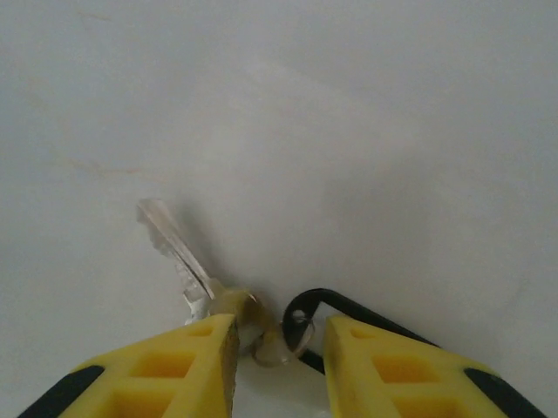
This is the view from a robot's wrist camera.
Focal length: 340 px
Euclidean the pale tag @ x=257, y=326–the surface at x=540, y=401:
71 millimetres
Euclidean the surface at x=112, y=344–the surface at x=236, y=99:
89 millimetres
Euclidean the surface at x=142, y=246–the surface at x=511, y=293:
103 millimetres
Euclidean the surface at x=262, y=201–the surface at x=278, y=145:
16 millimetres
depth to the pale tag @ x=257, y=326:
98 millimetres
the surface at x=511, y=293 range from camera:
82 millimetres
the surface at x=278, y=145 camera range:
96 millimetres
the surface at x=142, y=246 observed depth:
108 millimetres
